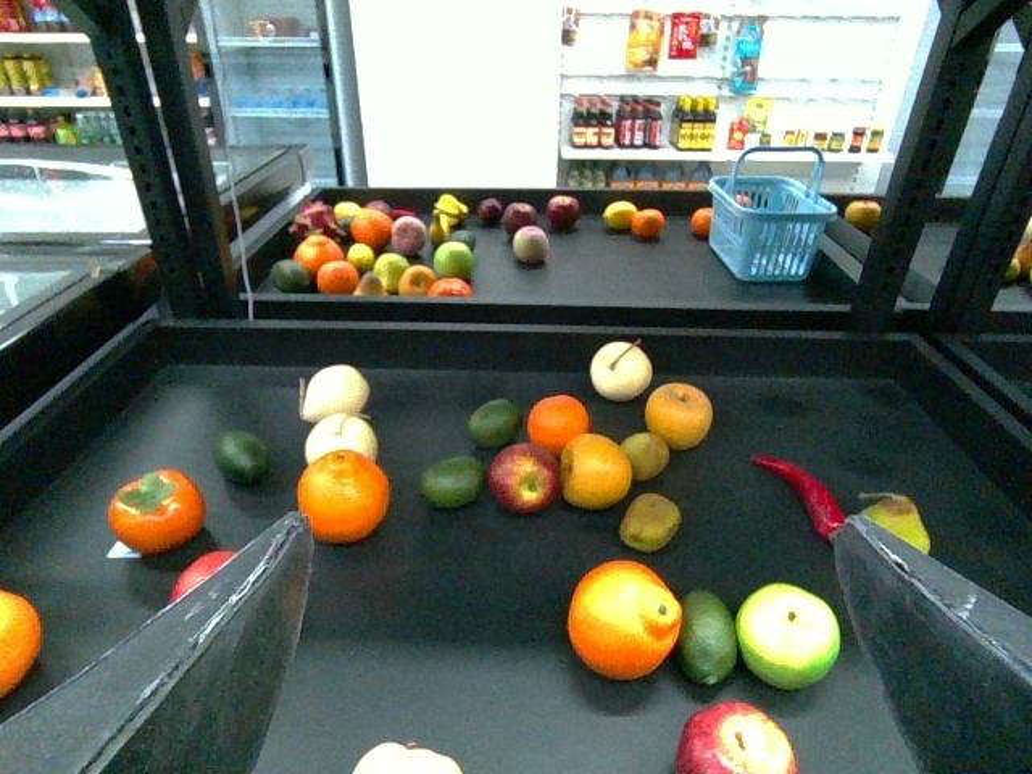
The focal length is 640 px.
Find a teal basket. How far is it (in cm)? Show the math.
Location: (771, 218)
Edge pixels: (713, 214), (836, 214)
Size in the image = 836 - 713 = 123 px
Physical size: about 25.1 cm
Distance from the camera = focal length * physical size / size in the image = 640 * 25.1 / 123 = 130.6 cm
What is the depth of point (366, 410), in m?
0.910
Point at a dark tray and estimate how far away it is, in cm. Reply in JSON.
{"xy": [436, 644], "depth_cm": 57.8}
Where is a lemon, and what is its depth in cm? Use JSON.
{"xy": [618, 216], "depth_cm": 160.1}
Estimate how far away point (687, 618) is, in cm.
55.3
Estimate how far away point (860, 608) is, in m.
0.095
